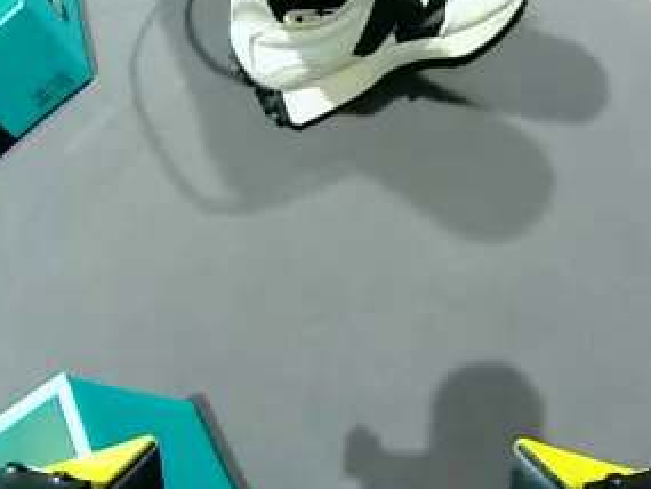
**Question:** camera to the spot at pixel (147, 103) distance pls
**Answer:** around 46.3 cm

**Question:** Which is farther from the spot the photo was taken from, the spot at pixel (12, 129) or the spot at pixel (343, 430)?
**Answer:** the spot at pixel (12, 129)

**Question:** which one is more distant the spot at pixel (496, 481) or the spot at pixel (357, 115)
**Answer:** the spot at pixel (357, 115)

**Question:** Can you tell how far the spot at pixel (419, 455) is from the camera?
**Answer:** around 28.8 cm

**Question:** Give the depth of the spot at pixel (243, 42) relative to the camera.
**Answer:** around 34.5 cm

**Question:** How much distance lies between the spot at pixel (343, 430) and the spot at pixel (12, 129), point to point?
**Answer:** around 50.7 cm

